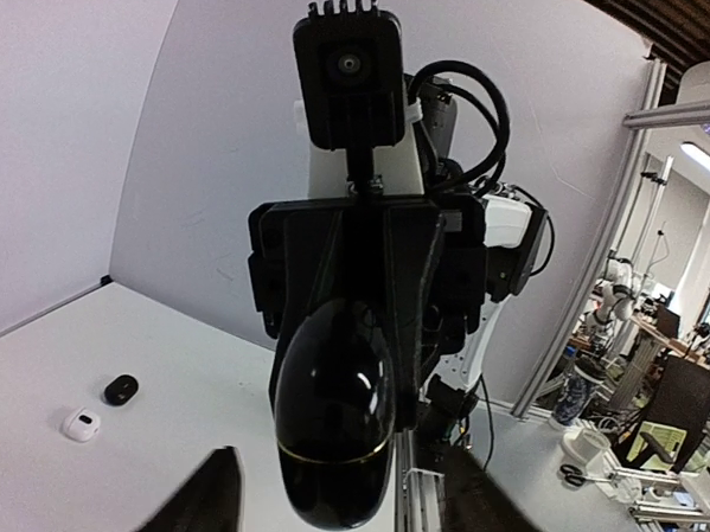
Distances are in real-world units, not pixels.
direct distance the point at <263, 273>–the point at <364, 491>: 127mm
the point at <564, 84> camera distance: 705mm
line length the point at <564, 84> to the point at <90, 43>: 910mm
